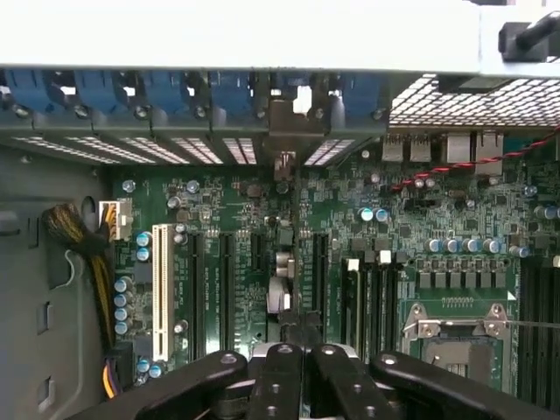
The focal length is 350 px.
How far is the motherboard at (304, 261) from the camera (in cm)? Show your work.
Physical size ≈ 27.5 cm
Edges: (114, 257), (521, 267)
Size in pixels = √((521 − 114)² + (267 − 257)²) = 407 px
Depth = focal length × physical size / size in pixels = 350 × 27.5 / 407 = 23.6 cm
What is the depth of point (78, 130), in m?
0.119
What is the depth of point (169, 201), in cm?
21.8
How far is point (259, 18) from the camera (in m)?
0.076
